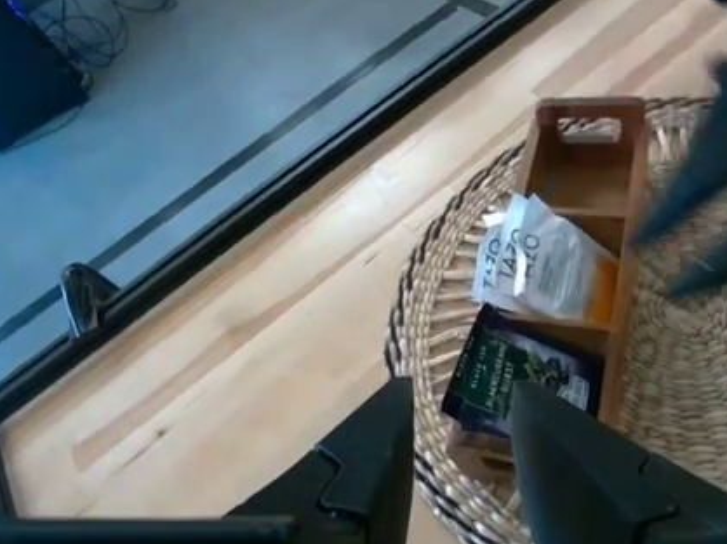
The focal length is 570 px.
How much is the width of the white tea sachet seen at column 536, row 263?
approximately 7.0cm
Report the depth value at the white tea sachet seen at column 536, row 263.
approximately 30.1cm
